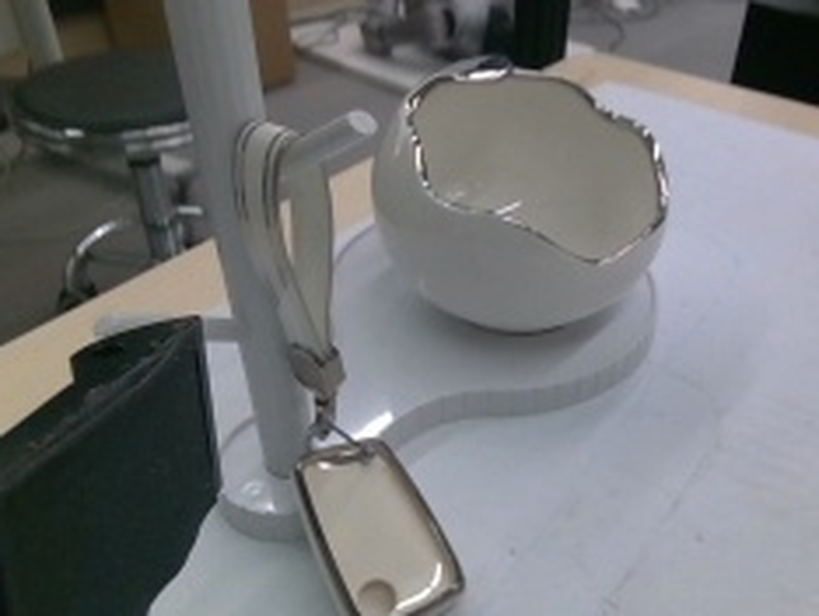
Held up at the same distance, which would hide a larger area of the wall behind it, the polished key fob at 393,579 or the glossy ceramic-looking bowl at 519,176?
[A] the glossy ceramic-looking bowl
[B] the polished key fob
A
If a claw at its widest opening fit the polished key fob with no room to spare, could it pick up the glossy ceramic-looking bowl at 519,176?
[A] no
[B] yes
A
